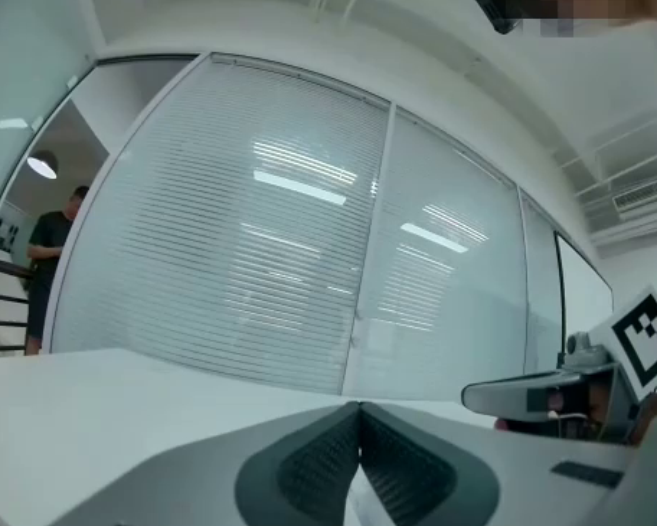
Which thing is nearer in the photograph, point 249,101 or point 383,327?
point 383,327

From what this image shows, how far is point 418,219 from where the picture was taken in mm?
898

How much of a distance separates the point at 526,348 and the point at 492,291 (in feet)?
1.510

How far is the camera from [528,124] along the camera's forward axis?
1.693 metres

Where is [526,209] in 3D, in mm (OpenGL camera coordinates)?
(1430, 447, -1222)

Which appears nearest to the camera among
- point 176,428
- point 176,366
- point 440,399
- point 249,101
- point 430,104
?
point 176,428

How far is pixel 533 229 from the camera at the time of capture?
3.899 feet

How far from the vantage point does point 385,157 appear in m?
0.940

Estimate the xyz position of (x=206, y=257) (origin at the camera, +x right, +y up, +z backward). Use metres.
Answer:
(-0.386, 0.025, -0.660)

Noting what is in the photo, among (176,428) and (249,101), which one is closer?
(176,428)

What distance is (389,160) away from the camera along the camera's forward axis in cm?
95.3

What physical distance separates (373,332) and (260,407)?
44.4 centimetres

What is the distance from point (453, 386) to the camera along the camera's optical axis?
72.4 centimetres

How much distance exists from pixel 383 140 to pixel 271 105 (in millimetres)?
543

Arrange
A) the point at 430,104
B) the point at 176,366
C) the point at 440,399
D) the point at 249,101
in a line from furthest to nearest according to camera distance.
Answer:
the point at 430,104 > the point at 249,101 > the point at 440,399 > the point at 176,366

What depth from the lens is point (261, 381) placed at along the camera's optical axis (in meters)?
0.591

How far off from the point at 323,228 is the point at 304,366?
18.67 inches

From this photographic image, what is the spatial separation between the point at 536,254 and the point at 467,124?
108.9 cm

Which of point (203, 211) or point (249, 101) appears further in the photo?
point (249, 101)

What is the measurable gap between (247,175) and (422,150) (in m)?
0.877

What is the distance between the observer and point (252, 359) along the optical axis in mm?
605

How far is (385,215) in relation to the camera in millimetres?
859

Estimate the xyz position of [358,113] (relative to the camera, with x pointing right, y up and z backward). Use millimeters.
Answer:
(131, 768, -1009)
